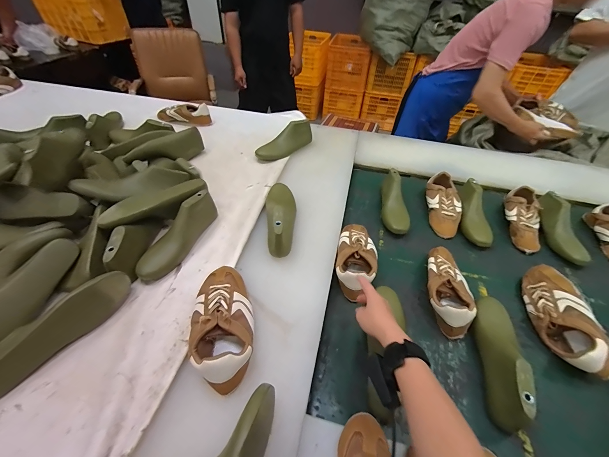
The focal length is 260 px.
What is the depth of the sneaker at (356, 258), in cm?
69.0
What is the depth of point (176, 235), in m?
0.613
